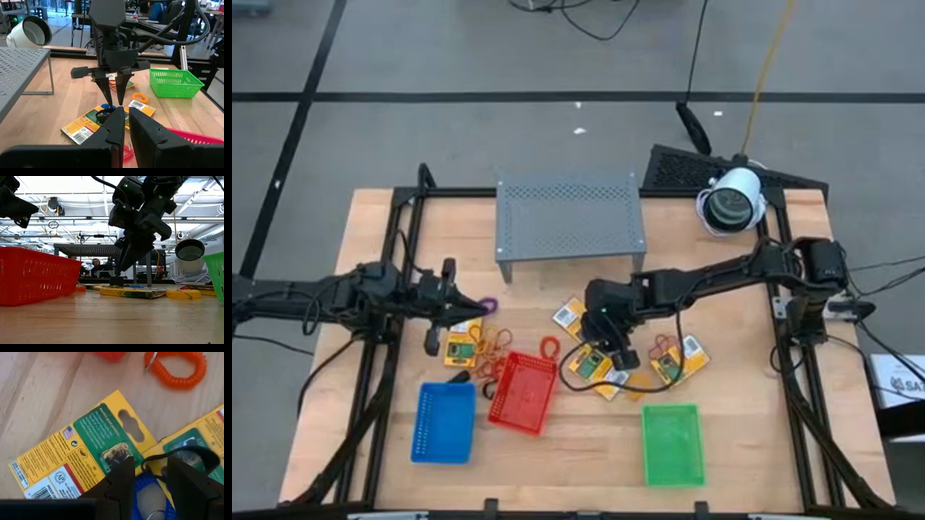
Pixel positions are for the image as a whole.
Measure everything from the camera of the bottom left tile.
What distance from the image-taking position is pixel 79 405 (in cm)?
17.1

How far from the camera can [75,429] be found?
0.155 meters

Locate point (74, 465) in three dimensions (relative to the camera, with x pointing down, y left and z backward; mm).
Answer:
(24, 30, -149)

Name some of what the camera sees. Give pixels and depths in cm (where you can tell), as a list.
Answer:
- blue coil (146,496): 14.4 cm
- orange coil band (176,365)

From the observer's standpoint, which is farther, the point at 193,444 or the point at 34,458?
the point at 34,458

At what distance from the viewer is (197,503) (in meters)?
0.063

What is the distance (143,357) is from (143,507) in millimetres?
140

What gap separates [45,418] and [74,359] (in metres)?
0.066

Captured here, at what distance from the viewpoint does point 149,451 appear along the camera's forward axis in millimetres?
139

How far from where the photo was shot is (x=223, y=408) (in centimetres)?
13.6

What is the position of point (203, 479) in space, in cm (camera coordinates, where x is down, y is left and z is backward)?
(1.8, -3.8, -6.9)

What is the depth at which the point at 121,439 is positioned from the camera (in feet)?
0.480

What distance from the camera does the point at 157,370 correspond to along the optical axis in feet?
0.520

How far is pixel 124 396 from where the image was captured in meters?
0.165

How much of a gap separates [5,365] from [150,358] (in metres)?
0.151

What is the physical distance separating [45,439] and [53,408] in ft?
0.114

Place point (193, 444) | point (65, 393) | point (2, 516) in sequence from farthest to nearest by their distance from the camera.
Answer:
point (65, 393) > point (193, 444) > point (2, 516)

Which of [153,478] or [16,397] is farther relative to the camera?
[16,397]
